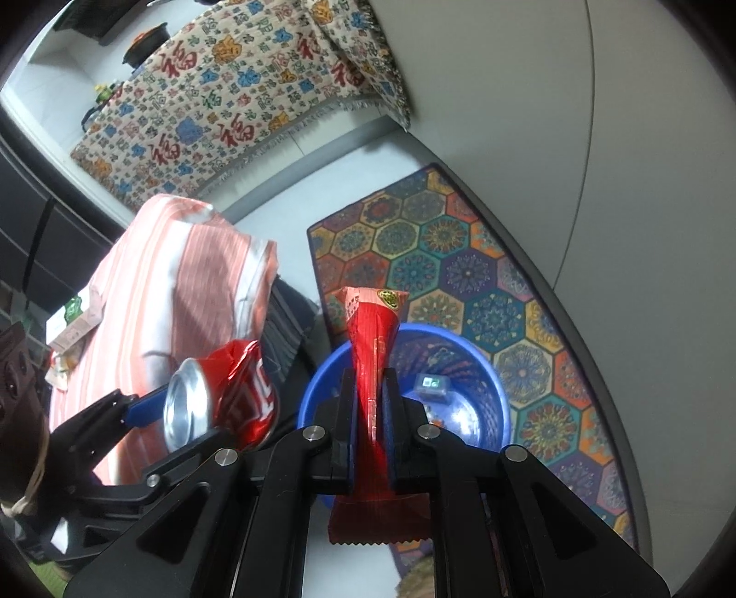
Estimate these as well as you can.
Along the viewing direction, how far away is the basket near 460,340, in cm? Approximately 30.9 centimeters
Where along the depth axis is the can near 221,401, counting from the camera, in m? Approximately 0.123 meters
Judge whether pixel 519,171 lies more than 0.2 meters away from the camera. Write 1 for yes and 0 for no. 1
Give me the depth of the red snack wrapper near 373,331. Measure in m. Approximately 0.137 meters
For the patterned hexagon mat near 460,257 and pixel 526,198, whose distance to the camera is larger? The patterned hexagon mat near 460,257
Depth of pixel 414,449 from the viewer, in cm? Approximately 7.7 centimeters
